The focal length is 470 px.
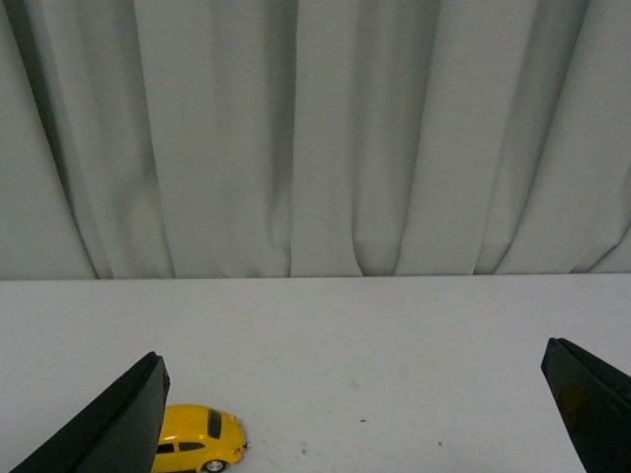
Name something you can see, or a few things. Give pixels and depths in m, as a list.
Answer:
- beetle toy (194, 438): 0.339 m

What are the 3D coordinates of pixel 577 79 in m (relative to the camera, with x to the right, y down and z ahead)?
(0.235, -0.141, 0.431)

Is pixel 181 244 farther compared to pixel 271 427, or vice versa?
pixel 181 244

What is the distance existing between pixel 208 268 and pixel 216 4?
0.972 feet

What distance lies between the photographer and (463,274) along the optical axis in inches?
22.77

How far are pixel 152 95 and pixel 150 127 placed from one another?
0.046 meters

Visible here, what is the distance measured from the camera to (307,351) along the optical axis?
47.2cm

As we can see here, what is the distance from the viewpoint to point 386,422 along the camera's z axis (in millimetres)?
396

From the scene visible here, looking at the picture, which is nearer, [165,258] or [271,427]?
[271,427]

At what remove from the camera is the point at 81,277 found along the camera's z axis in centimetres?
57.4

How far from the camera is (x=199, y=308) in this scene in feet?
1.733

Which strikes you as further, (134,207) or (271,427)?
(134,207)

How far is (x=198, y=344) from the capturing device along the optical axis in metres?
0.479

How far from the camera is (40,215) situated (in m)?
0.515

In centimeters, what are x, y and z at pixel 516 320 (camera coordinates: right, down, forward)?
(21.9, 9.2, 51.6)

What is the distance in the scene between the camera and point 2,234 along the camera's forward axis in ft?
1.735

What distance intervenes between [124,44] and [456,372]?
436 millimetres

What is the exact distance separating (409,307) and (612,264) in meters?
0.266
